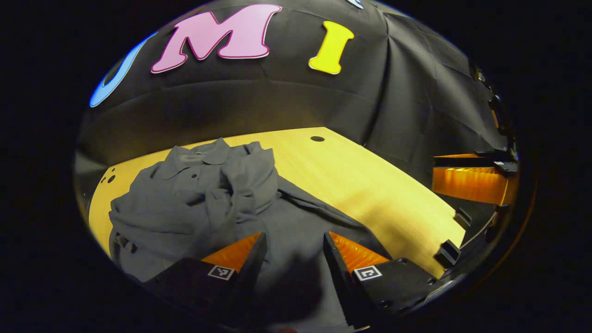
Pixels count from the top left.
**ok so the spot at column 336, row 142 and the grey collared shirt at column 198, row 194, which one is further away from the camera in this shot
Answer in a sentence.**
Checking the spot at column 336, row 142 against the grey collared shirt at column 198, row 194, the farther from the camera turns out to be the spot at column 336, row 142.

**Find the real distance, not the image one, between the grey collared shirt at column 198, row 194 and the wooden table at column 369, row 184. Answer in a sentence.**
Going straight from the grey collared shirt at column 198, row 194 to the wooden table at column 369, row 184 covers 384 millimetres.

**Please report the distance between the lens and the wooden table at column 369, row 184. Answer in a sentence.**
The wooden table at column 369, row 184 is at a depth of 343 millimetres.

